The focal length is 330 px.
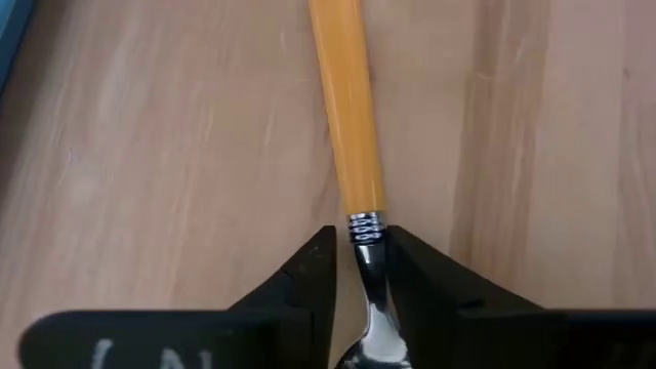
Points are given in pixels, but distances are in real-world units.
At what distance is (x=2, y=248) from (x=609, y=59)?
0.238m

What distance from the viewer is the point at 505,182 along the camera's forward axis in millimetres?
103

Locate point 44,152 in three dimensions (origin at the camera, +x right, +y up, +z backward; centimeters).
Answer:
(-12.5, 1.6, -14.4)

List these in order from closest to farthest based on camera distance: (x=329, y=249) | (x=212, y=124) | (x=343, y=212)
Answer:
(x=329, y=249), (x=343, y=212), (x=212, y=124)

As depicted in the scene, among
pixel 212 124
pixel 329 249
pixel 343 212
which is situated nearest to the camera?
pixel 329 249

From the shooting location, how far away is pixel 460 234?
10.3cm

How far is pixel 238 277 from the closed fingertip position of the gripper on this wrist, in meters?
0.044

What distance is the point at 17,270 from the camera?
0.443 ft

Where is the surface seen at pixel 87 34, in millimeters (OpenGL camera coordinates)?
(-112, 71, -151)

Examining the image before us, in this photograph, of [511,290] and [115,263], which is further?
[115,263]

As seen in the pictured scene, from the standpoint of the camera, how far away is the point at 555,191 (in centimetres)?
10.0

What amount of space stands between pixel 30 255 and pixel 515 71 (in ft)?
0.650

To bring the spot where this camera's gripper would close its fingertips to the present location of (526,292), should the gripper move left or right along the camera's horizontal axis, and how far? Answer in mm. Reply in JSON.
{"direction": "right", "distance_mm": 47}

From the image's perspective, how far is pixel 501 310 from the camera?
5.7 cm

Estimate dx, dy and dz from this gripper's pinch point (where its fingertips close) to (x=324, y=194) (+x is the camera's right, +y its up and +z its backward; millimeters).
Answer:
(-12, 17, -2)

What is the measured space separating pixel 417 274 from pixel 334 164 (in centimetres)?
4.9

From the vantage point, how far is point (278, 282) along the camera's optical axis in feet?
0.223

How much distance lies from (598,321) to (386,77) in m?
0.099

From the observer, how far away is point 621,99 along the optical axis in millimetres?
100

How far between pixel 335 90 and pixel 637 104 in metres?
0.092

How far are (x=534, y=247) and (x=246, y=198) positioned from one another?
95mm

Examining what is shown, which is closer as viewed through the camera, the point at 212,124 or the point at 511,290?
the point at 511,290

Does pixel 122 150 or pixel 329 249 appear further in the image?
pixel 122 150

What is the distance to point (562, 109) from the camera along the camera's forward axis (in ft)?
0.340

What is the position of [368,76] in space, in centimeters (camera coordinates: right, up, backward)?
(1.3, 3.7, -11.1)

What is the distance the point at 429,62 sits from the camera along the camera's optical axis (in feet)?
0.378

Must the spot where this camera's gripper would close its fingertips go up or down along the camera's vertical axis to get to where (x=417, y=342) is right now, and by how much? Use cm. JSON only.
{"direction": "down", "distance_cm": 1.8}
